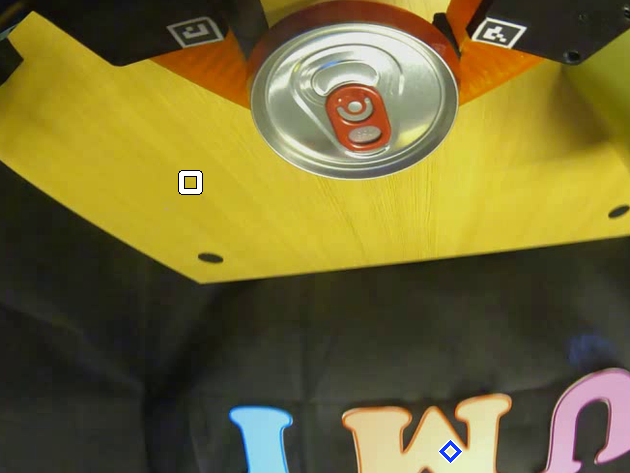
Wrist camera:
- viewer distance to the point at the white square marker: 381mm
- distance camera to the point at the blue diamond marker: 411mm
